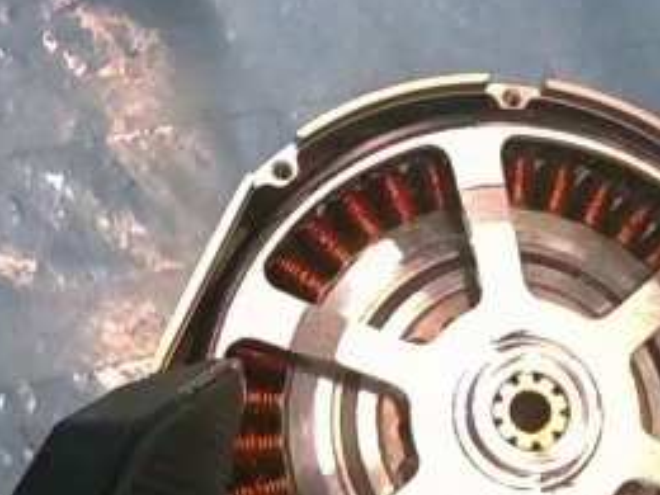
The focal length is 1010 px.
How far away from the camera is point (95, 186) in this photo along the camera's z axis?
0.544 ft

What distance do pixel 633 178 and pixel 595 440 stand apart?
3.6cm

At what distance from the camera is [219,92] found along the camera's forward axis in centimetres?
17.4

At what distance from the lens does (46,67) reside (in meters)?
0.17

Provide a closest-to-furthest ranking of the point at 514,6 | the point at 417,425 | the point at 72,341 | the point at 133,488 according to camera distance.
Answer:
1. the point at 133,488
2. the point at 417,425
3. the point at 72,341
4. the point at 514,6

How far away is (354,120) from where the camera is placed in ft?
0.45

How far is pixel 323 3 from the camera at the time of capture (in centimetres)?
18.2

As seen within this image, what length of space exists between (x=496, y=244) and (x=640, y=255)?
0.069 ft

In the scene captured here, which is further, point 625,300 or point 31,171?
point 31,171

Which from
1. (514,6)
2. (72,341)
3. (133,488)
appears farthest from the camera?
(514,6)

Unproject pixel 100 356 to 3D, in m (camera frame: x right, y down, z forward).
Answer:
(-0.035, 0.017, 0.159)

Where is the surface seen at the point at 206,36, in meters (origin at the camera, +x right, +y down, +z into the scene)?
(-0.021, -0.036, 0.176)

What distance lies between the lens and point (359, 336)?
5.13 inches

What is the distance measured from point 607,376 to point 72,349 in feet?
0.27

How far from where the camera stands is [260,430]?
0.427 ft

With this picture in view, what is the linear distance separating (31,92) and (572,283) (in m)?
0.09

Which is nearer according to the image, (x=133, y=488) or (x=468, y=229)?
(x=133, y=488)

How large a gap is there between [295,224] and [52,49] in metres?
0.06

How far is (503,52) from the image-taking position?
0.19m

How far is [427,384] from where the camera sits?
0.13m

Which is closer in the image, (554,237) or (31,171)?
(554,237)

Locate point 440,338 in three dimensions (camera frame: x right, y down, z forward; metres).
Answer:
(0.015, 0.012, 0.130)

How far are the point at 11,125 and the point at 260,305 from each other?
0.06 meters
